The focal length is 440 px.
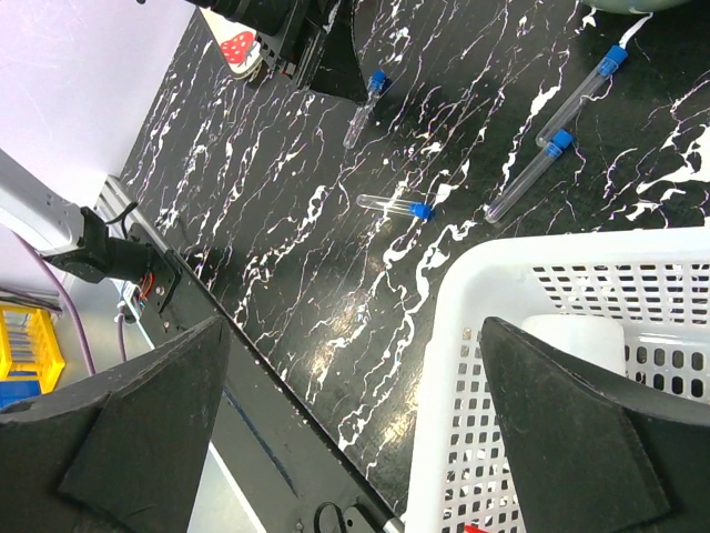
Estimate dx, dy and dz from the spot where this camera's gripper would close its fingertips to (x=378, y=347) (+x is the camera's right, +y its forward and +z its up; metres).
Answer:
(0.020, 0.258, -0.051)

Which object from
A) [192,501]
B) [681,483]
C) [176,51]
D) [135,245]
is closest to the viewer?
[681,483]

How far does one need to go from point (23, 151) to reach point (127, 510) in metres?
0.929

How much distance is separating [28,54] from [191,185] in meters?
0.362

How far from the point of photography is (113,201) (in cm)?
84.0

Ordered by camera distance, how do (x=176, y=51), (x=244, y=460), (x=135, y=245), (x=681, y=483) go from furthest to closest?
(x=176, y=51) → (x=135, y=245) → (x=244, y=460) → (x=681, y=483)

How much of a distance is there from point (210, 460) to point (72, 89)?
691 millimetres

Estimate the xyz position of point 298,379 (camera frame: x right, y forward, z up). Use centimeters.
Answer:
(-6.4, 45.9, -11.4)

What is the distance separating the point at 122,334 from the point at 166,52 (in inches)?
20.99

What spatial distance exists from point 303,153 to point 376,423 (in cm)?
32.2

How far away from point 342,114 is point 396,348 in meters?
0.275

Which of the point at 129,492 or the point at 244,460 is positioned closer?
the point at 129,492

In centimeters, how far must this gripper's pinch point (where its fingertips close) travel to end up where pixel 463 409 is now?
14.2

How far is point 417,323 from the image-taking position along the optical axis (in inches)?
15.23

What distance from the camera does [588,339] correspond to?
25.2cm

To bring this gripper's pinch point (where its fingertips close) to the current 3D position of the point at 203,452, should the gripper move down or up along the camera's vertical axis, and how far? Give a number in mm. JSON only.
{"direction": "down", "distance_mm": 33}

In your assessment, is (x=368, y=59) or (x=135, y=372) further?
(x=368, y=59)

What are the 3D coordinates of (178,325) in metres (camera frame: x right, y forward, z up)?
(-0.257, 0.614, -0.077)

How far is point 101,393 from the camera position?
0.273ft

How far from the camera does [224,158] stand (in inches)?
24.91

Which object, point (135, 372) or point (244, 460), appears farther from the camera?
point (244, 460)

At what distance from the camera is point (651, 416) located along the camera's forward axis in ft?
0.215

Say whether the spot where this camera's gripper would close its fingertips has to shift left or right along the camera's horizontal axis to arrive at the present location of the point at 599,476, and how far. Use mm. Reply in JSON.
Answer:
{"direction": "right", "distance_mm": 45}

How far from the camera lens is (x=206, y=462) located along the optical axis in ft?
1.706

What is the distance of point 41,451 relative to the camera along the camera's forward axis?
6.1 cm

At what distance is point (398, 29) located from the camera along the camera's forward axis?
0.471m

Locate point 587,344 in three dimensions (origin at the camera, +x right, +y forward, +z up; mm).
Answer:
(133, 252, -43)
